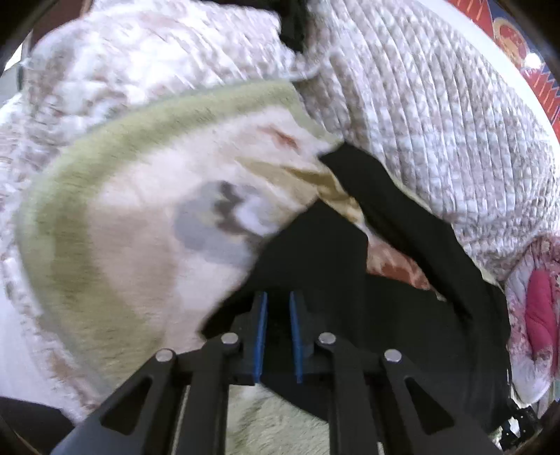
[INFO] the spot at [231, 199] z distance from camera: 170 millimetres
[INFO] the blanket at [140, 228] depth value: 128 millimetres
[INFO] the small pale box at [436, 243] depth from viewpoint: no small pale box in view
[INFO] quilted bedspread visible: yes
